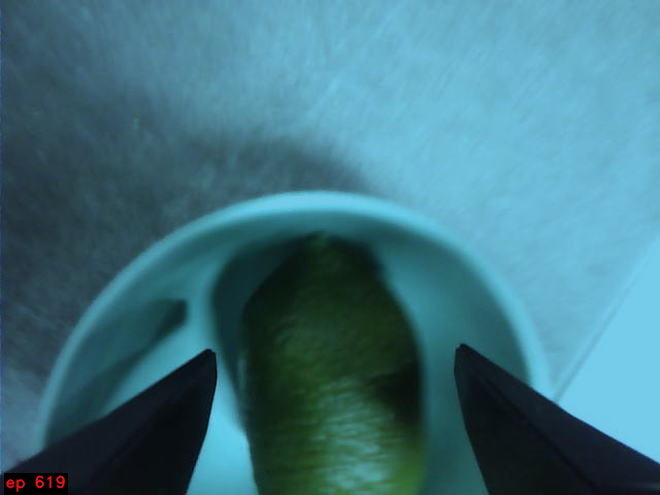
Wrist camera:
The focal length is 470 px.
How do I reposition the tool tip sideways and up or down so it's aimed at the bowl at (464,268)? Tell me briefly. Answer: Shift it 3.3 centimetres right and 2.2 centimetres up.
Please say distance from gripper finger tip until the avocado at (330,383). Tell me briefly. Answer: Roughly 1.0 centimetres.
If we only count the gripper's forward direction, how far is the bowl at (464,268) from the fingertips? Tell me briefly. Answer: Close to 1.1 centimetres.
